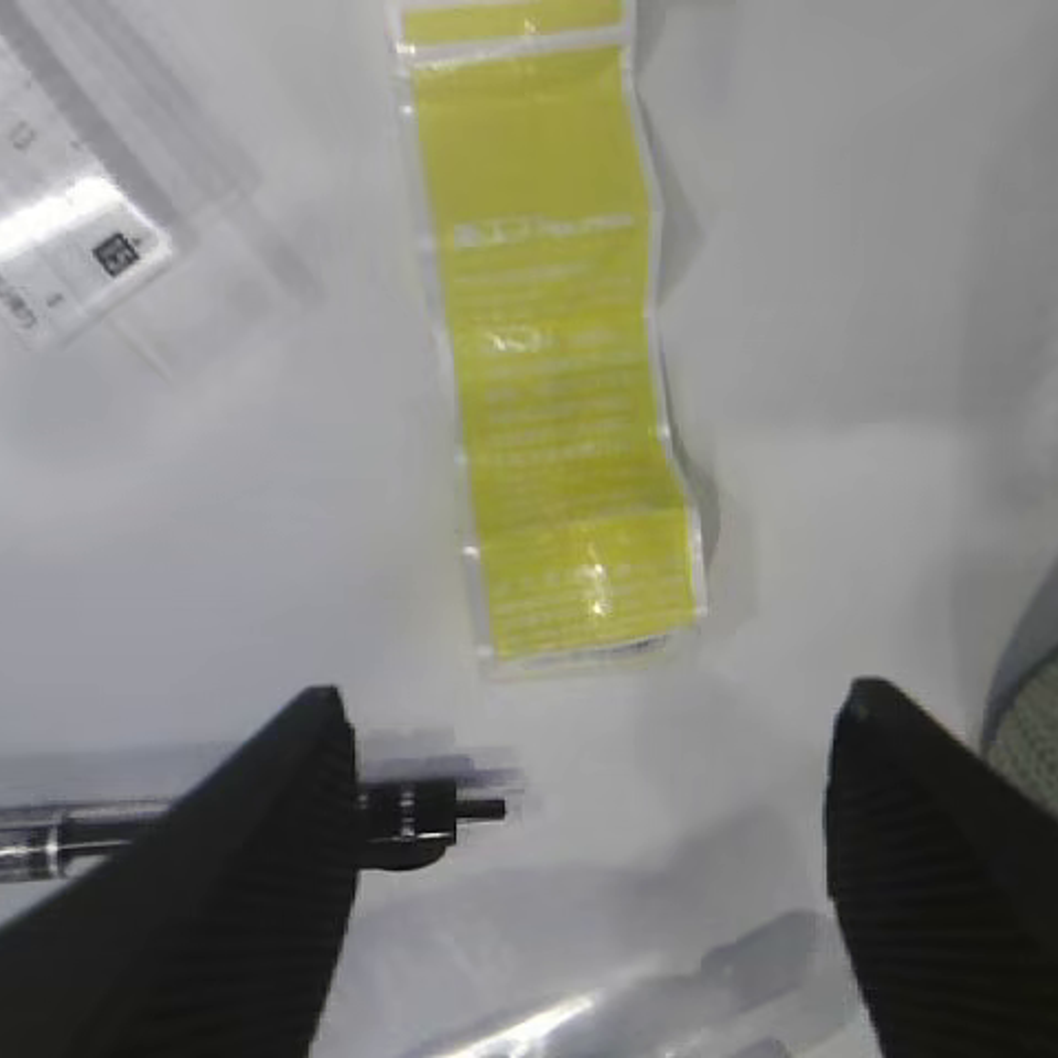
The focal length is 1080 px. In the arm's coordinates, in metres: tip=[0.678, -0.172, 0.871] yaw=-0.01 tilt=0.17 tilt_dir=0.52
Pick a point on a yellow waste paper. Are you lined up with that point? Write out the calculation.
Yellow waste paper: at (552, 375)
Where the gripper would land: (532, 536)
Offset right in the picture ≈ 0.006 m
Offset up in the picture ≈ 0.021 m
Picture right, in the arm's axes = (cos(yaw), sin(yaw)) = (cos(-0.01), sin(-0.01)) = (1.000, -0.010)
Picture up, in the arm's axes = (-sin(yaw), cos(yaw)) = (0.010, 1.000)
Move = offset right · picture right + offset up · picture up = 0.006 · (1.000, -0.010) + 0.021 · (0.010, 1.000) = (0.006, 0.021) m
Goal = tip + move = (0.678, -0.172) + (0.006, 0.021) = (0.684, -0.151) m
Distance to move = √(0.006² + 0.021²) = 0.022 m
Lined up (within 0.02 m)? 0.022 ≥ 0.02, so no
